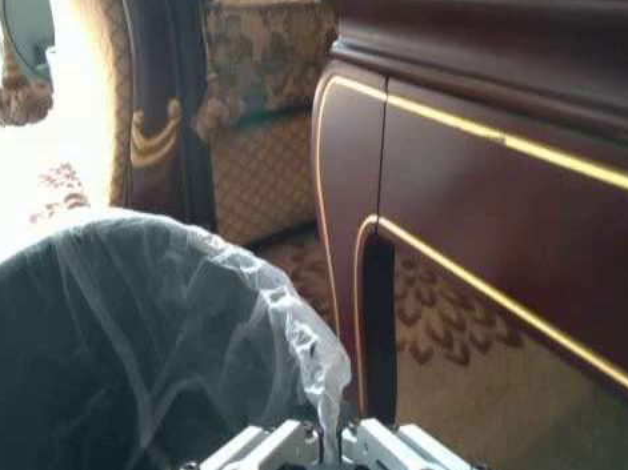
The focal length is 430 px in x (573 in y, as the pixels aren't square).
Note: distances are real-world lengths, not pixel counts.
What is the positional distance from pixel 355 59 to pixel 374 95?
36 millimetres

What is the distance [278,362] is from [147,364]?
83 mm

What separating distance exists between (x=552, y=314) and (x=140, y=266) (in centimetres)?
28.9

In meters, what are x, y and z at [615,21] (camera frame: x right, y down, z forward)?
(0.174, -0.092, 0.263)

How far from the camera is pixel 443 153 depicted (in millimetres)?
382

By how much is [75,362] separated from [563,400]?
2.452 ft

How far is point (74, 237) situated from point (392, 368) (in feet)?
1.341

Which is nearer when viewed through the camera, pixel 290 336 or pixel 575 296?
pixel 290 336

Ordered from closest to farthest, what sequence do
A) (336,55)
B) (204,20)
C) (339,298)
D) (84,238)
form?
1. (84,238)
2. (336,55)
3. (339,298)
4. (204,20)

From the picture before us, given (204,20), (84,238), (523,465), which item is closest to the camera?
(84,238)

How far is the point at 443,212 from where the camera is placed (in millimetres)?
391

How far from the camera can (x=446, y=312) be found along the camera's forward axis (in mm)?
908

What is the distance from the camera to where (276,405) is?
0.233 m

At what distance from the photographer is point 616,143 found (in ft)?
0.914

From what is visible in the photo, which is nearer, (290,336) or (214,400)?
(290,336)

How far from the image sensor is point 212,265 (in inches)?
9.37

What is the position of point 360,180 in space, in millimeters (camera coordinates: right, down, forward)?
(50, -43, 470)

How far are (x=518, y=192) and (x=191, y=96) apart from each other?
2.107 feet

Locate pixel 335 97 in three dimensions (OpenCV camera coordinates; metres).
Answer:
(0.023, -0.110, 0.477)

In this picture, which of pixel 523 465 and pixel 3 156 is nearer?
pixel 523 465

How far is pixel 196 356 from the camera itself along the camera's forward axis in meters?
0.250

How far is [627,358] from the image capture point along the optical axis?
29.0cm

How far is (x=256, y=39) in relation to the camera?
83.5cm
